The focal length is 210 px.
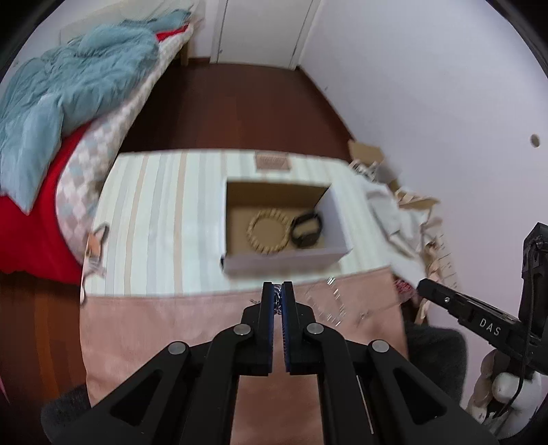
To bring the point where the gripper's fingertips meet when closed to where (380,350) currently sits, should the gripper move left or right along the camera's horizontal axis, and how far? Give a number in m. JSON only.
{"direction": "right", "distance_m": 0.039}

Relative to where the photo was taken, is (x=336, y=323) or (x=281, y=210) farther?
(x=281, y=210)

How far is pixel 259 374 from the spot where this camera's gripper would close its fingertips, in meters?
0.067

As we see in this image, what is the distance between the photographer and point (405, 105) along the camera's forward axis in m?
0.766

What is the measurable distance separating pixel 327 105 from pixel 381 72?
2.175 feet

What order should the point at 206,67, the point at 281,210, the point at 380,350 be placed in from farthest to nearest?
the point at 206,67, the point at 281,210, the point at 380,350

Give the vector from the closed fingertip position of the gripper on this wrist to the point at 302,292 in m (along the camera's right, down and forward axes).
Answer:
(0.042, 0.060, 0.190)

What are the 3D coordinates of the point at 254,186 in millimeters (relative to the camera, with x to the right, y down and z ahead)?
(-33, -71, 319)

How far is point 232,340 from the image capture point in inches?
2.85

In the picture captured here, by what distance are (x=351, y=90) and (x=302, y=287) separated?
143.2 centimetres

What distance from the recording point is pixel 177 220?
0.323 meters

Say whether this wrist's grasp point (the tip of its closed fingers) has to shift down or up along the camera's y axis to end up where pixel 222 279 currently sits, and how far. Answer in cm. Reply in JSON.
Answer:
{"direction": "down", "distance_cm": 3.4}

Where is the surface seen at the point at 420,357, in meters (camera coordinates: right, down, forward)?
(0.307, 0.266, 0.307)

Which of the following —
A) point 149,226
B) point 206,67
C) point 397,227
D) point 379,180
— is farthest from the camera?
point 206,67

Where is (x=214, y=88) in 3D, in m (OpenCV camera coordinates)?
(-0.481, -1.130, 1.309)

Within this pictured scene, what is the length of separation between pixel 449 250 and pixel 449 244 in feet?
0.082

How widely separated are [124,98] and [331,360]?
2.492 feet

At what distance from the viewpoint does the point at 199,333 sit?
25.6 cm

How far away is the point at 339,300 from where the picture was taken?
0.328m

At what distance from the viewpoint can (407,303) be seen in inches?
32.52

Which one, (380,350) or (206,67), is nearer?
(380,350)

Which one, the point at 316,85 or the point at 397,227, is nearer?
the point at 397,227

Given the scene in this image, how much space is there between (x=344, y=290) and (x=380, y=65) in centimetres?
128.2

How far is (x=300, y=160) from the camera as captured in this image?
45.4cm

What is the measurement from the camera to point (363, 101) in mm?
1055

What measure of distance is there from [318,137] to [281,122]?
10.35 inches

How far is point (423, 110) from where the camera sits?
67.0cm
